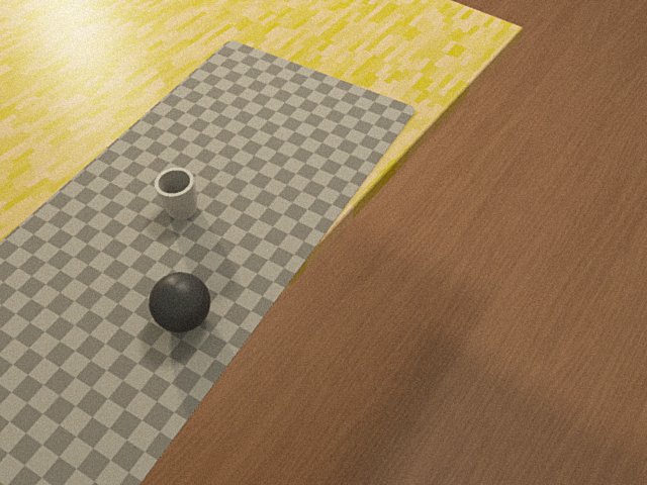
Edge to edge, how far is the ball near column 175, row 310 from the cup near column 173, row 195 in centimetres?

approx. 10.7 centimeters

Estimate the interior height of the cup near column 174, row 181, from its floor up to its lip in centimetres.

approx. 5.1 centimeters

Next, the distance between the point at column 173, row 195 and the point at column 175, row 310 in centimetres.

approx. 16.6 centimeters

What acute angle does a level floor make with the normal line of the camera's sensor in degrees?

approx. 53°

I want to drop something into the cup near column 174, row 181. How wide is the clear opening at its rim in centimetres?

approx. 4.0 centimeters

